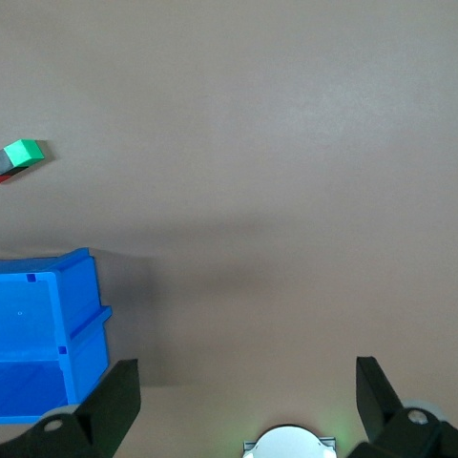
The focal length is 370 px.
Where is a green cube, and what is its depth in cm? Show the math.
Position in the image: (25, 153)
Edges: (17, 140), (30, 164)
Apparent size = √((30 - 17)² + (164 - 140)²) = 27 px
Physical size ≈ 4.2 cm
Depth = focal length · physical size / apparent size = 370 · 4.2 / 27 = 57.6 cm
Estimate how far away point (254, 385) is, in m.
0.721
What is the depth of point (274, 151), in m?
0.632
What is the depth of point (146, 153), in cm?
64.0
